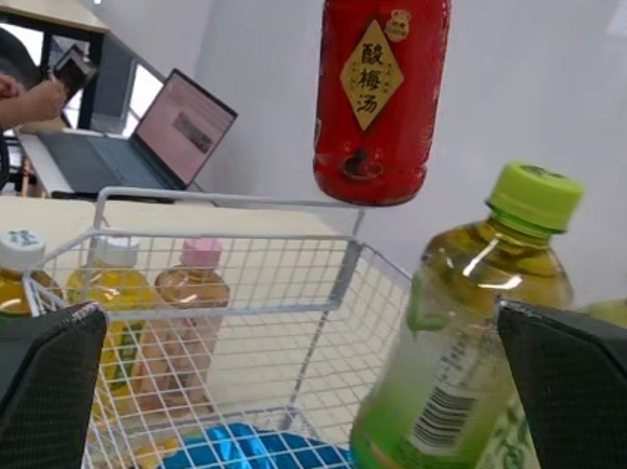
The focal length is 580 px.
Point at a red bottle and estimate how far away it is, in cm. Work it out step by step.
Position in the image: (384, 65)
Edges: (322, 63), (441, 71)
Size in the image = sqrt((441 - 322)^2 + (71 - 63)^2) = 119 px
Real size ≈ 4.5 cm
Depth = focal length * real size / size in the image = 580 * 4.5 / 119 = 21.9 cm
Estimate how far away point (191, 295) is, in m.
0.40
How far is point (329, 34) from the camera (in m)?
0.22
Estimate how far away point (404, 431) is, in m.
0.24
